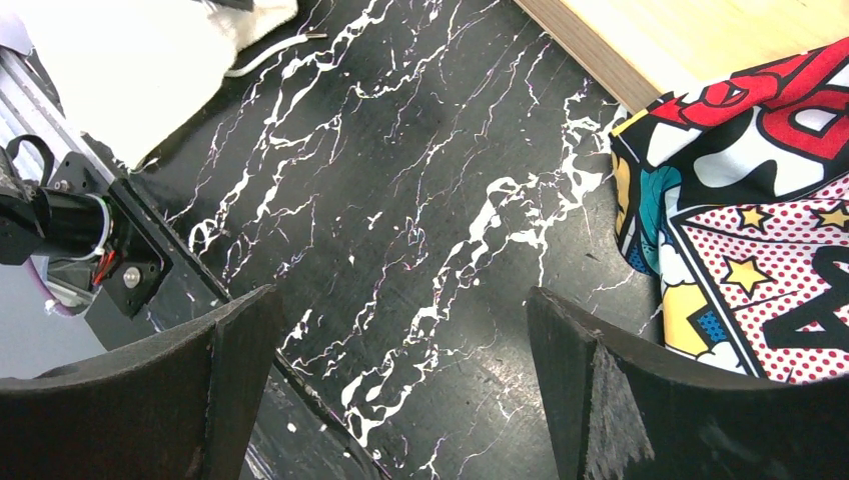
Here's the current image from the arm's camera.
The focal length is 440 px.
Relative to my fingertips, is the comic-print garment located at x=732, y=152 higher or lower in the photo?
higher
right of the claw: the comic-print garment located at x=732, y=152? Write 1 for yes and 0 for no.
1
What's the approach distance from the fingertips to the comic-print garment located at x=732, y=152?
0.083 metres
